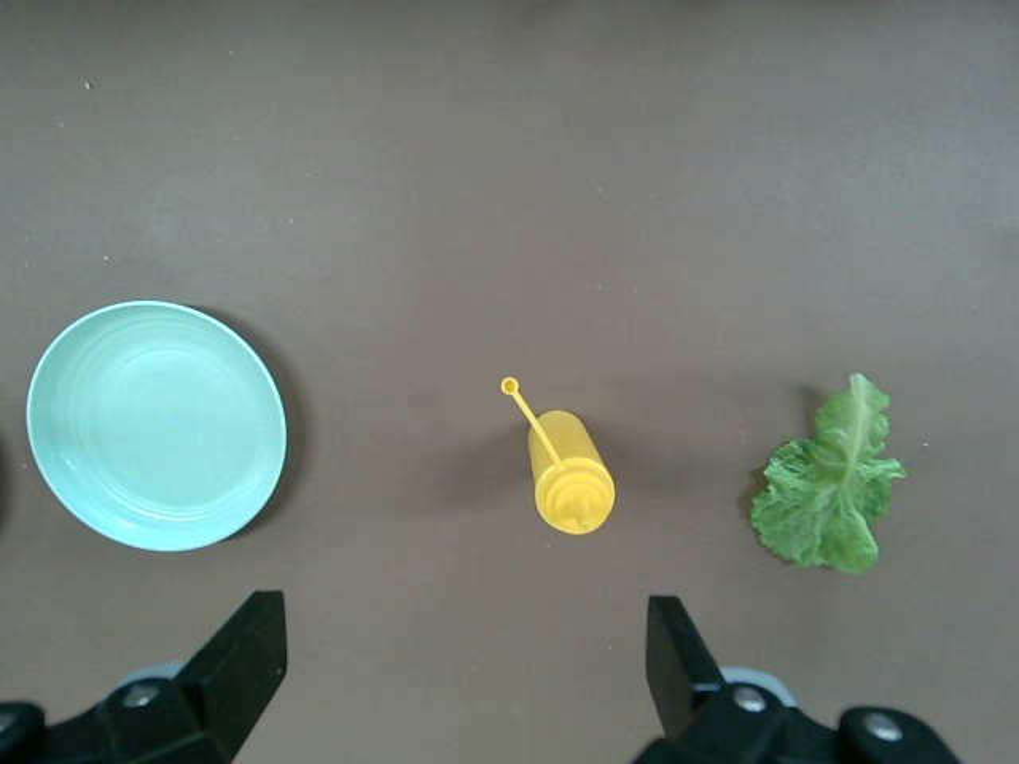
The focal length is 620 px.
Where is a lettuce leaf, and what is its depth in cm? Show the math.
Pixel: (819, 505)
Edges: (775, 452), (889, 488)
Apparent size = sqrt((889 - 775)**2 + (488 - 452)**2) = 120 px
Real size ~ 9.9 cm
Depth = focal length * real size / apparent size = 620 * 9.9 / 120 = 51.1 cm
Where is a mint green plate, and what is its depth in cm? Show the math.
Pixel: (156, 422)
Edges: (27, 425), (285, 425)
Apparent size = 285 - 27 = 258 px
Real size ~ 19.9 cm
Depth = focal length * real size / apparent size = 620 * 19.9 / 258 = 47.8 cm
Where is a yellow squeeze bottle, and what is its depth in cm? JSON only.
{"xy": [575, 489], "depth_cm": 35.4}
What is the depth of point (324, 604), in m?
0.53
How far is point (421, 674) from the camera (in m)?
0.54
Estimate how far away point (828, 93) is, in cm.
46.3
